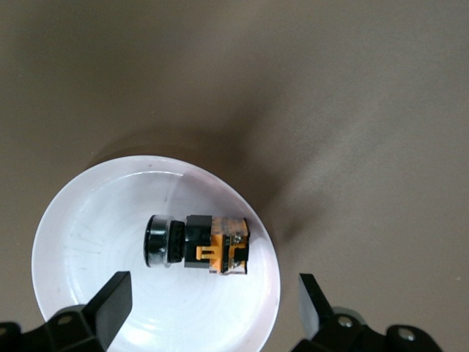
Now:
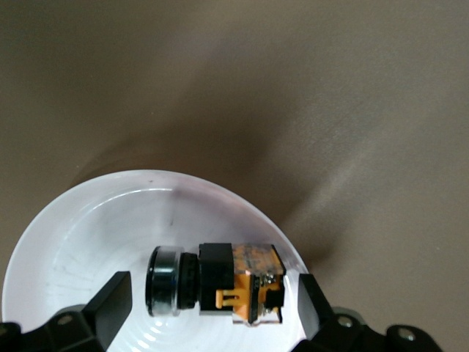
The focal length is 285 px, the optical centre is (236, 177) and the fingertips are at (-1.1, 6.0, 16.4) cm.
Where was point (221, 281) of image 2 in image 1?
[200, 239]
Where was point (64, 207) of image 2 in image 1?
[80, 185]
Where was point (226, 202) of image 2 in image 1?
[208, 183]
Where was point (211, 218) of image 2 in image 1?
[197, 196]
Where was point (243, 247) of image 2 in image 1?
[221, 219]
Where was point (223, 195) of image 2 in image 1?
[206, 177]
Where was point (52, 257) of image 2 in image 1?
[70, 226]
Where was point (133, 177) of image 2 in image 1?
[135, 162]
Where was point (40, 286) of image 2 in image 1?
[60, 249]
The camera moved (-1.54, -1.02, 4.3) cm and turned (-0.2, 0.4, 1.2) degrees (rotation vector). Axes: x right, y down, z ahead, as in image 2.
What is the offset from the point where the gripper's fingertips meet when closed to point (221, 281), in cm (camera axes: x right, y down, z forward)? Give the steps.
Same point in image 1: (200, 239)
Lens distortion: small
Corrected for the turn = (200, 239) rotated by (0.2, -0.4, -1.2) degrees = (199, 239)
Parallax in y = 239 - 281 = -42 px
Pixels from centre = 239 - 177 = 62 px
Depth = (focal length × move down - pixels from centre × move ahead) / parallax = (285 × (-1.02) - 62 × 4.3) / (-42) = (-290.7 - 266.6) / (-42) = -557.3 / (-42) = 13.3 cm
Right of the camera = (x - centre x) × depth / focal length = (221 - 236) × 13.3 / 285 = -0.7 cm
Down from the camera = (y - centre y) × depth / focal length = (281 - 177) × 13.3 / 285 = 4.9 cm
From the fingertips = (right, down, depth) - fingertips = (-0.7, 4.9, 13.3) - (-1.1, 6.0, 16.4) = (0.4, -1.1, -3.1) cm
Would closing now pinch that exact spot? maybe
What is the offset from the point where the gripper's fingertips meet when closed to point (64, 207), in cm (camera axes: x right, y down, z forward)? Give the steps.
Same point in image 1: (80, 185)
Lens distortion: small
Corrected for the turn = (80, 185) rotated by (0.2, -0.4, -1.2) degrees = (78, 187)
Parallax in y = 187 - 207 = -20 px
Pixels from centre = 187 - 177 = 10 px
Depth = (focal length × move down - pixels from centre × move ahead) / parallax = (285 × (-1.02) - 10 × 4.3) / (-20) = (-290.7 - 43) / (-20) = -333.7 / (-20) = 16.7 cm
Right of the camera = (x - centre x) × depth / focal length = (64 - 236) × 16.7 / 285 = -10.1 cm
Down from the camera = (y - centre y) × depth / focal length = (207 - 177) × 16.7 / 285 = 1.8 cm
From the fingertips = (right, down, depth) - fingertips = (-10.1, 1.8, 16.7) - (-1.1, 6.0, 16.4) = (-9.0, -4.2, 0.3) cm
Would closing now pinch that exact spot? no
